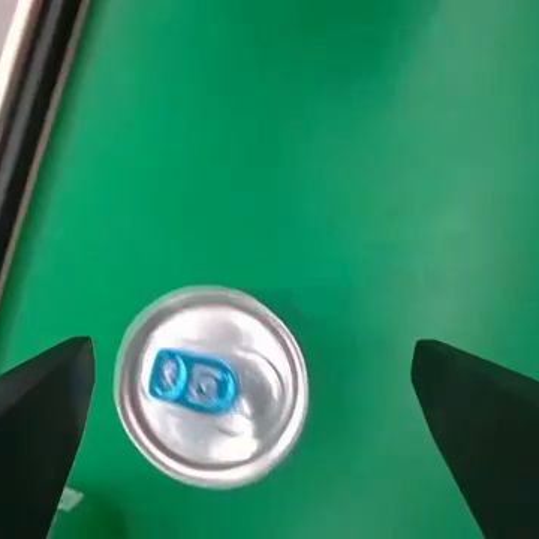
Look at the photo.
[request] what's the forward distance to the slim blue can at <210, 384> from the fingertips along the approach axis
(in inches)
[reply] 0.4 inches
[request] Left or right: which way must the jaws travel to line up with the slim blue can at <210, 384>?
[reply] Left
